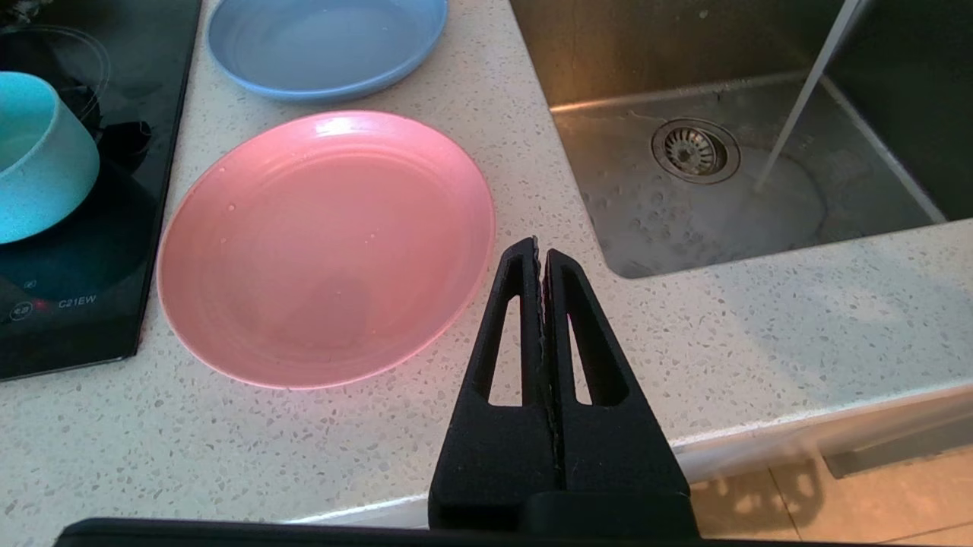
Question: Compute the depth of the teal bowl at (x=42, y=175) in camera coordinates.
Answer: That's 29.2 cm.

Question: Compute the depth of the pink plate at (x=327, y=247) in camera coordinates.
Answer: That's 31.6 cm.

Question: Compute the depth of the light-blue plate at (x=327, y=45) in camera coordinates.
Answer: That's 42.8 cm.

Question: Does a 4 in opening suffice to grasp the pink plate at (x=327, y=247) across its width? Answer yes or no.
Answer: no

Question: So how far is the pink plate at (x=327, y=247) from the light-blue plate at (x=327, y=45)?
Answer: Just about 21.7 cm.

